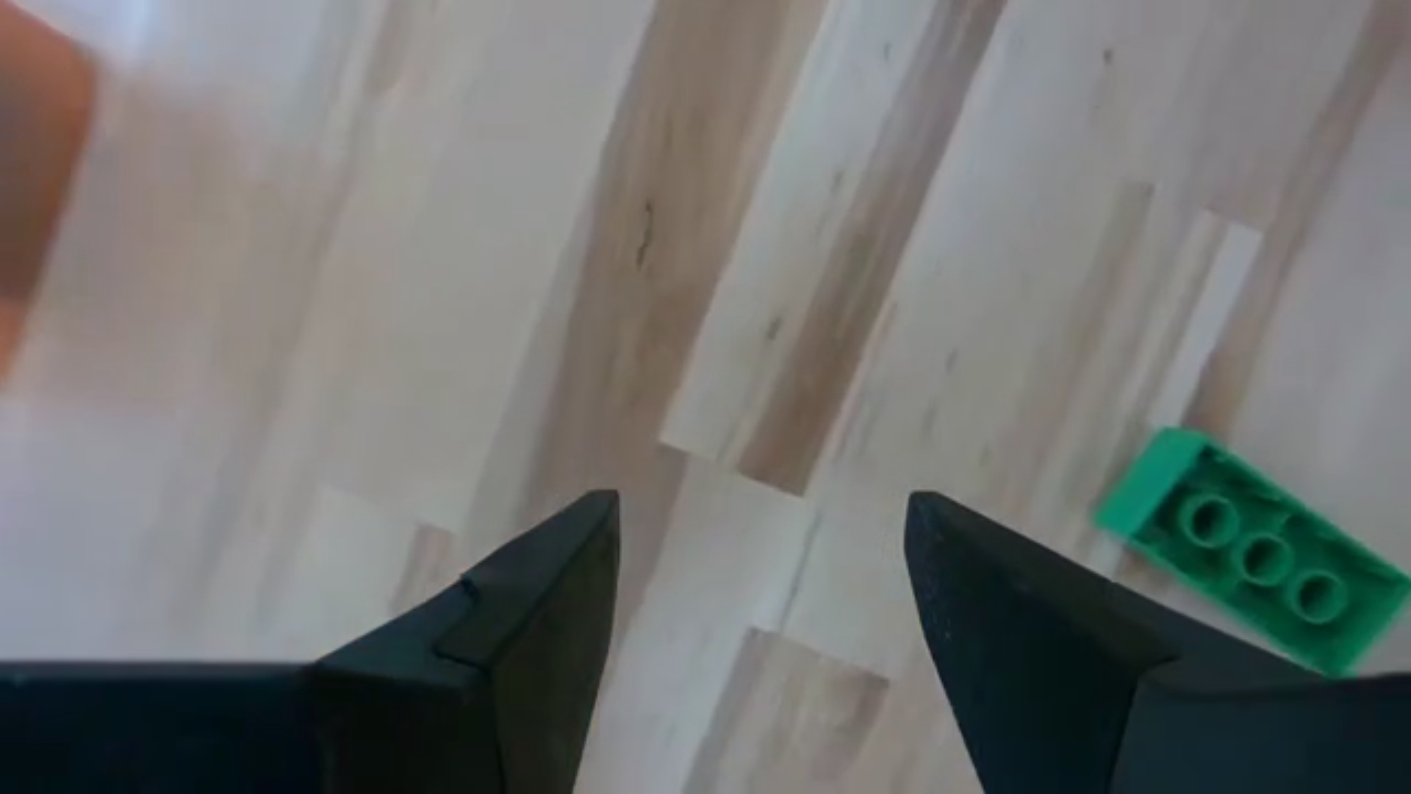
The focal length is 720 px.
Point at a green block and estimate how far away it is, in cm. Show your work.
Position in the image: (1193, 506)
Edge pixels: (1220, 601), (1290, 497)
Size in the image = √((1290 - 1220)² + (601 - 497)²) = 125 px
Physical size ≈ 3.1 cm
Distance = focal length · physical size / size in the image = 720 · 3.1 / 125 = 17.9 cm
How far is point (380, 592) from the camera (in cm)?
21.2
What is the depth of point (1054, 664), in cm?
7.2
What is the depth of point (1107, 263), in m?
0.19
